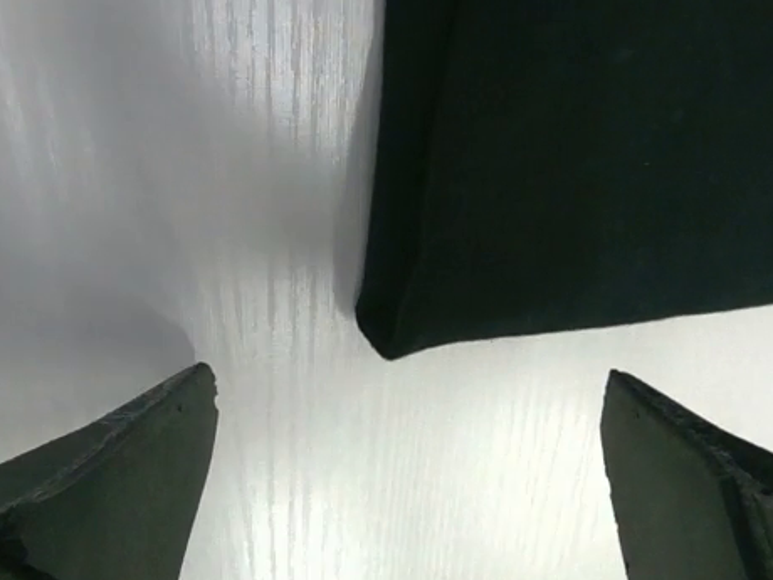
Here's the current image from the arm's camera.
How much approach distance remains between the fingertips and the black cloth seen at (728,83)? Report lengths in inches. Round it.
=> About 3 in along the axis.
